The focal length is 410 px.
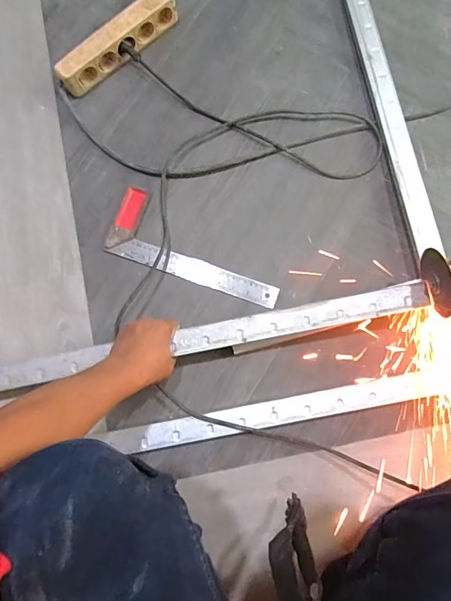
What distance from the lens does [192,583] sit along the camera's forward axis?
329mm

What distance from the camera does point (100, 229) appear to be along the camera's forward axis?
29.17 inches

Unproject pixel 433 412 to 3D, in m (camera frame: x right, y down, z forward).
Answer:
(0.325, 0.175, 0.642)

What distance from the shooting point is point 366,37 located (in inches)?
29.56

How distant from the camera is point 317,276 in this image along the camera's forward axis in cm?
70.6

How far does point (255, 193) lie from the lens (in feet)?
2.422

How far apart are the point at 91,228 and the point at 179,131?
0.240 meters

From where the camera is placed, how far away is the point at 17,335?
2.377 ft

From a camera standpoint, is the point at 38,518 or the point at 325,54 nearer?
the point at 38,518

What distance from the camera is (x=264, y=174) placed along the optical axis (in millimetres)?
742

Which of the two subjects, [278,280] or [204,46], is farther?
[204,46]

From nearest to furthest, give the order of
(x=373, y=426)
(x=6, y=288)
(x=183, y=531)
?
(x=183, y=531) → (x=373, y=426) → (x=6, y=288)

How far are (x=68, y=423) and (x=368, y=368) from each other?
0.462 metres

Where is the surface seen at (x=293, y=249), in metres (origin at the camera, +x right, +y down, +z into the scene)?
(0.120, -0.089, 0.716)

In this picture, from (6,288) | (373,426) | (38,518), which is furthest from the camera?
(6,288)

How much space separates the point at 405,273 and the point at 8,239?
70.5 centimetres

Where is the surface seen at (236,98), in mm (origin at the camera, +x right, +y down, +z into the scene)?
(21, -380, 770)

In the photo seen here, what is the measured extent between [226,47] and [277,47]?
0.317 feet

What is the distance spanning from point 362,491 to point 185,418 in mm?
297

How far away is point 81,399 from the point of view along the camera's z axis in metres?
0.447

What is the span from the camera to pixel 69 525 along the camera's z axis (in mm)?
279

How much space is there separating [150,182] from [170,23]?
325 millimetres

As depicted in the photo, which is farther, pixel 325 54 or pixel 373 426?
pixel 325 54
